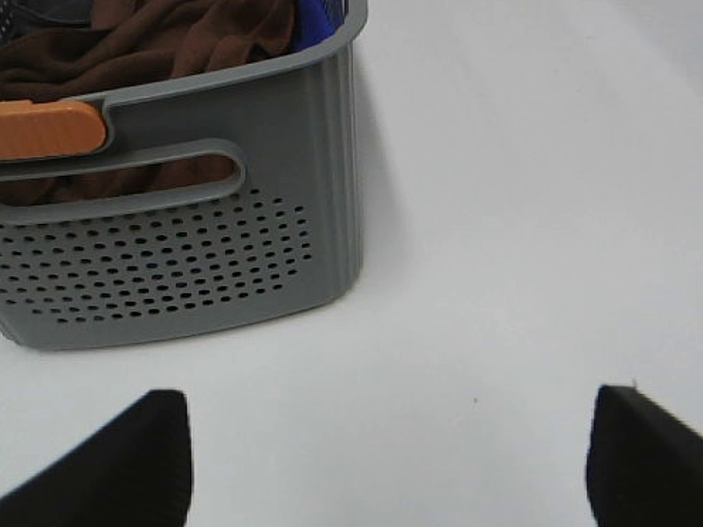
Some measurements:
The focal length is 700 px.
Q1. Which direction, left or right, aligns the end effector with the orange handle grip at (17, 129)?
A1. left

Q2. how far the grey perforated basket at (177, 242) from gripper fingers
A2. ~11 inches

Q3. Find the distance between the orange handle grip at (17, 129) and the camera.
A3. ~11 inches

